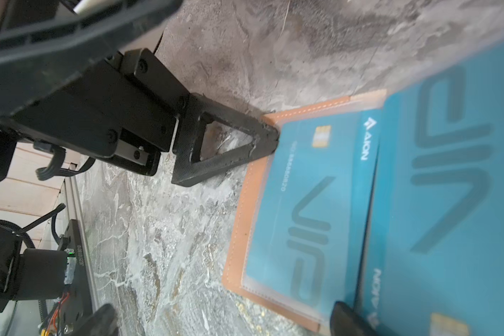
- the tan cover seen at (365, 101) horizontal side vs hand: right
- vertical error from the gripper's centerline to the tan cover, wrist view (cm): 6.8 up
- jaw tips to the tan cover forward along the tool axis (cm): 5.2
